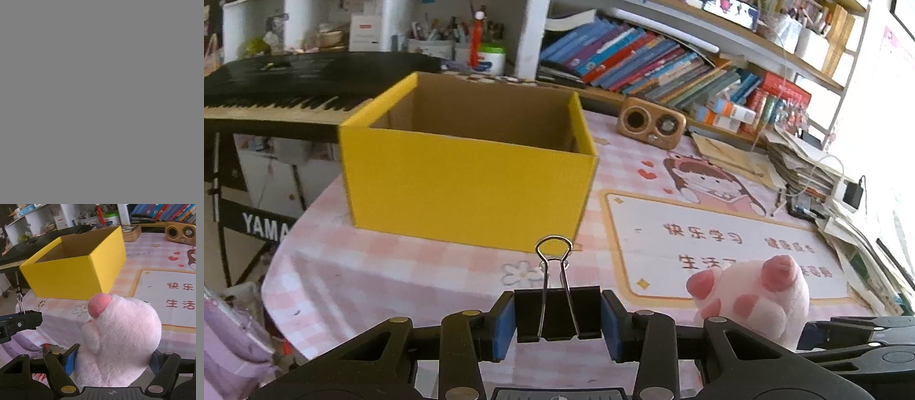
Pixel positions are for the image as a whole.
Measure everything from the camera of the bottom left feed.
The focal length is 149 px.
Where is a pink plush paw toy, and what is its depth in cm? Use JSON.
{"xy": [120, 336], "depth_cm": 10.2}
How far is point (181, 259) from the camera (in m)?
0.423
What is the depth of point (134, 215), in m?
0.660
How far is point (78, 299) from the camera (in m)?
0.370
